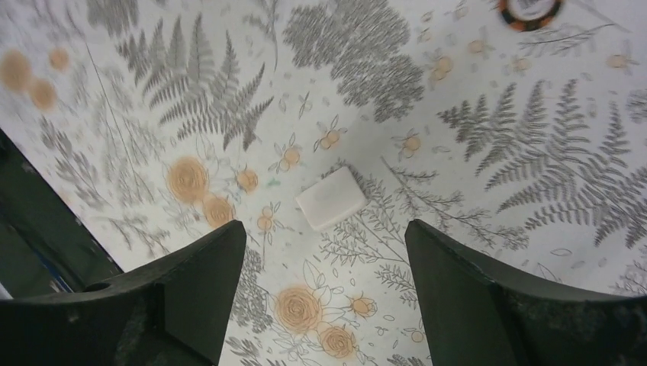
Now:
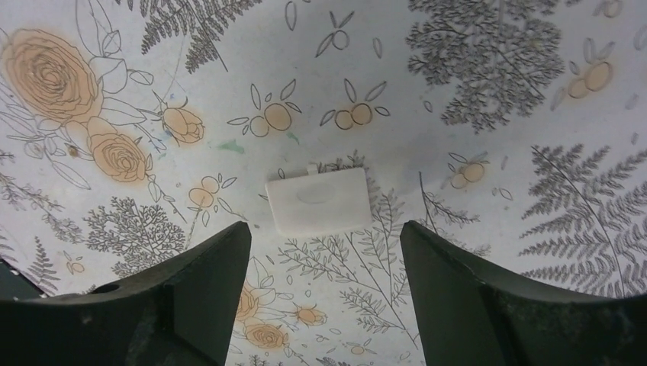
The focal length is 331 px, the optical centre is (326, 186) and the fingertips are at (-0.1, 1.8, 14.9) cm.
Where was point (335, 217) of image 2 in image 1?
[341, 204]
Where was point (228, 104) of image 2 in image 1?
[266, 159]
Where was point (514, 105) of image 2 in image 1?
[410, 97]
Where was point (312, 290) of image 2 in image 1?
[354, 277]
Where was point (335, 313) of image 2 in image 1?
[380, 297]
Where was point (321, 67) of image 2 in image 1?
[303, 122]
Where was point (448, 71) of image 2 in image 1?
[365, 96]
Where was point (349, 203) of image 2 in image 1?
[346, 189]
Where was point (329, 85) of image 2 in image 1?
[311, 129]
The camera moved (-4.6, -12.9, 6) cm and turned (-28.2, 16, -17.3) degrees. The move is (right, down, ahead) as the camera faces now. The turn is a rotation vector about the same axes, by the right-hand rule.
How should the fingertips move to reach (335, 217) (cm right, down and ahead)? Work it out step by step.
In image 1: (341, 204)
Lens distortion: small
Without the rotation = (341, 204) rotated by (28.2, -16, 17.3) degrees = (264, 19)
Disparity in y = 19 - 217 = -198 px
Pixels from centre = 19 - 186 = -167 px
Depth = (focal length * move down - pixels from centre * move ahead) / disparity = (331 * (-12.9) - (-167) * 6) / (-198) = (-4269.9 - (-1002)) / (-198) = -3267.9 / (-198) = 16.5 cm
Right of the camera = (x - centre x) * depth / focal length = (335 - 326) * 16.5 / 331 = 0.4 cm
Down from the camera = (y - centre y) * depth / focal length = (217 - 186) * 16.5 / 331 = 1.5 cm
From the fingertips = (right, down, depth) - fingertips = (0.4, 1.5, 16.5) - (-0.1, 1.8, 14.9) = (0.5, -0.3, 1.6) cm
Between the fingers? maybe
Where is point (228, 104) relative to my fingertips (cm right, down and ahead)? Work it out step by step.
In image 1: (266, 159)
Lens distortion: small
Without the rotation = (266, 159) rotated by (28.2, -16, 17.3) degrees = (182, -82)
Disparity in y = -82 - 104 = -186 px
Pixels from centre = -82 - 186 = -268 px
Depth = (focal length * move down - pixels from centre * move ahead) / disparity = (331 * (-12.9) - (-268) * 6) / (-186) = (-4269.9 - (-1608)) / (-186) = -2661.9 / (-186) = 14.3 cm
Right of the camera = (x - centre x) * depth / focal length = (228 - 326) * 14.3 / 331 = -4.2 cm
Down from the camera = (y - centre y) * depth / focal length = (104 - 186) * 14.3 / 331 = -3.5 cm
From the fingertips = (right, down, depth) - fingertips = (-4.2, -3.5, 14.3) - (-0.1, 1.8, 14.9) = (-4.1, -5.3, -0.6) cm
Between the fingers? no
